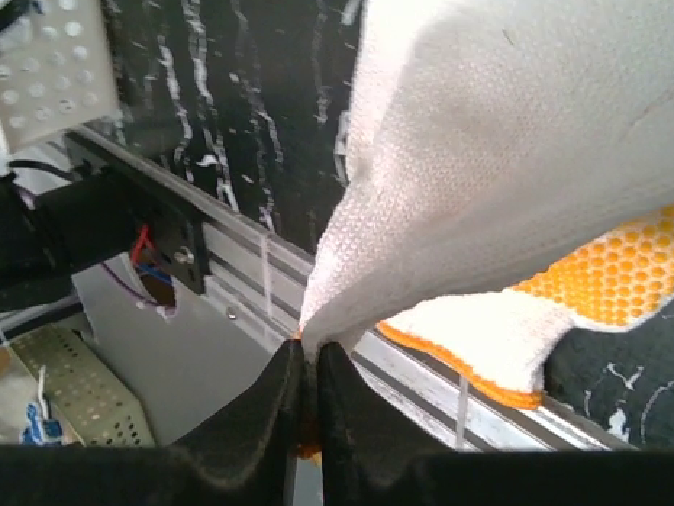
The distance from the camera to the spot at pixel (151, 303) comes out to fifty centimetres.
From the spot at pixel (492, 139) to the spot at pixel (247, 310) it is twenty-five centimetres.
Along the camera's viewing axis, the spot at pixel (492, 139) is fourteen centimetres out.
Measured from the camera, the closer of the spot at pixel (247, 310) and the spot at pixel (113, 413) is the spot at pixel (247, 310).
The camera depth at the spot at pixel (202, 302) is forty-two centimetres.
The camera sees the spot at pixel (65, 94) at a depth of thirty-five centimetres.
